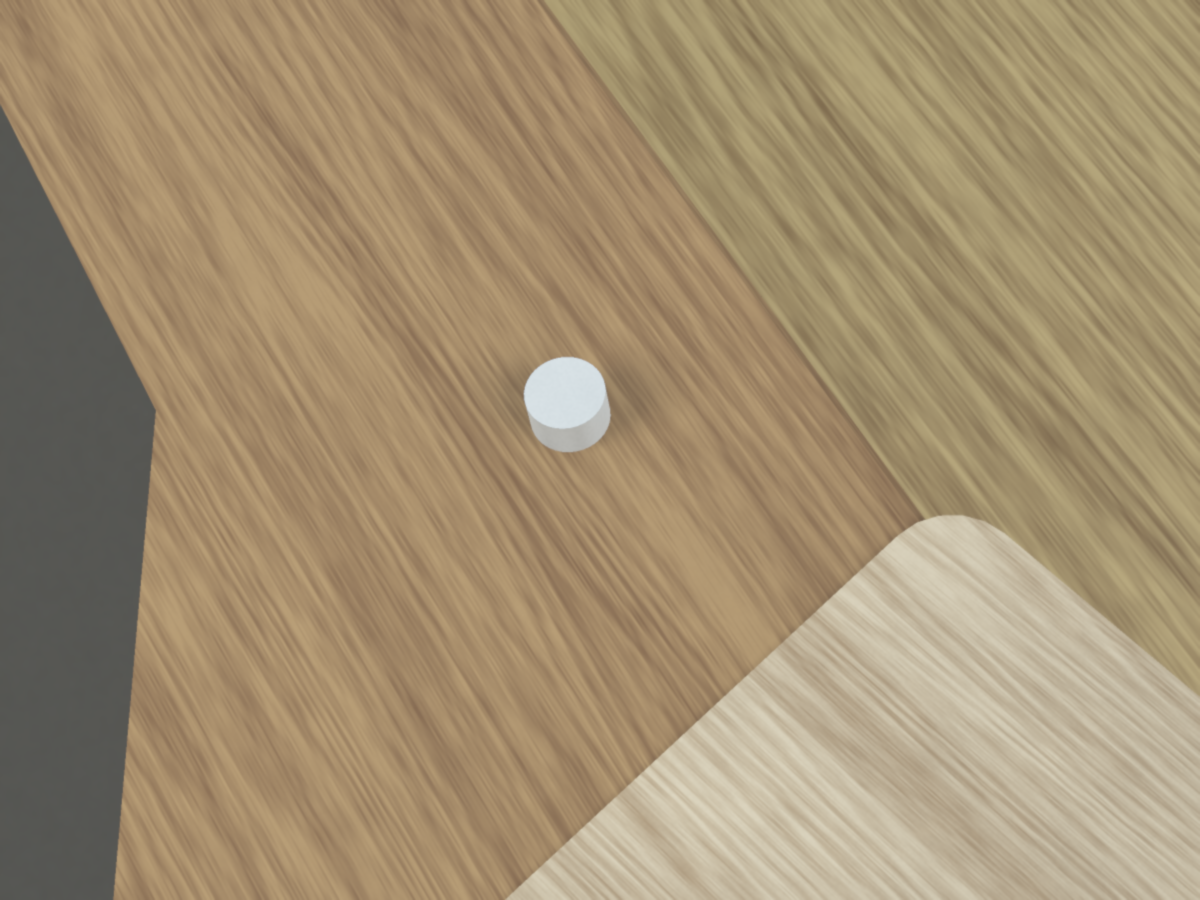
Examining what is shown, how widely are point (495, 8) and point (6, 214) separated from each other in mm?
307

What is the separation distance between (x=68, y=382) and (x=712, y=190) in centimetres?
120.4

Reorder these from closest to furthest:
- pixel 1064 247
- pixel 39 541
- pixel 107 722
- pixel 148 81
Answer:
pixel 39 541 → pixel 107 722 → pixel 148 81 → pixel 1064 247

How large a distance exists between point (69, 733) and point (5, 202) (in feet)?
0.280

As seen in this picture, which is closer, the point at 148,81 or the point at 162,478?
the point at 162,478

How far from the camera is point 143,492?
0.488 meters

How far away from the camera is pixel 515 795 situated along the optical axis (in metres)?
0.602

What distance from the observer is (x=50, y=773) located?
424mm

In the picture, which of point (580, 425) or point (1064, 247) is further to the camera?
point (1064, 247)

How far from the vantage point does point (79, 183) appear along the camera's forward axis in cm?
69.3

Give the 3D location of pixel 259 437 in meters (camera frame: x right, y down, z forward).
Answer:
(-0.081, -0.003, 0.652)

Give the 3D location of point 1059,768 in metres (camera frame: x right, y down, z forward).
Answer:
(0.100, 0.069, 0.591)

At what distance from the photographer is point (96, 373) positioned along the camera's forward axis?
0.461m

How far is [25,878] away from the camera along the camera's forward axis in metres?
0.408

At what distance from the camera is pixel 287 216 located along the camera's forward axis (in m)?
0.682

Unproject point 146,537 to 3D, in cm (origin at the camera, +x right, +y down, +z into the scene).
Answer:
(-10.7, 2.1, 64.3)

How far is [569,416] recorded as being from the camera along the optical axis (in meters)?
0.633

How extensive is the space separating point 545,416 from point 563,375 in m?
0.012

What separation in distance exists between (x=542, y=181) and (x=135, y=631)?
234mm

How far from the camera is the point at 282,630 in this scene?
0.627 m

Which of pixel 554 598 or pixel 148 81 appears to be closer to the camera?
pixel 554 598

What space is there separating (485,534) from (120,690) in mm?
178

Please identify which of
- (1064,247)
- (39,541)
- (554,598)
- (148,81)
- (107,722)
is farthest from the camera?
(1064,247)
